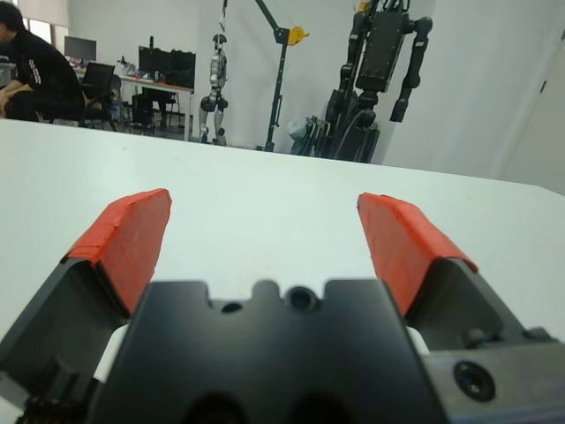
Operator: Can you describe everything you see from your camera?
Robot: My gripper's two red-padded fingers are open in front of a bare white surface. Behind it are humanoid robots and a dark stand arm with a yellow part near its top. A person in dark clothes sits at the left, near a desk with monitors and a black office chair.
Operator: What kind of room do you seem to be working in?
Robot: It looks like a robotics lab or workshop with white walls.
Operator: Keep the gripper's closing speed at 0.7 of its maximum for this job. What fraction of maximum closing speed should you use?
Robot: 0.7 of maximum
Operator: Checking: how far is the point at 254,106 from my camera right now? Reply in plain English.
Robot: Somewhere near 3.14 m.
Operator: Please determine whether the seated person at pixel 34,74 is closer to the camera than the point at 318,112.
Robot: yes
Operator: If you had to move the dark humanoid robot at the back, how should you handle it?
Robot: Carefully, supporting its body, not its arms.
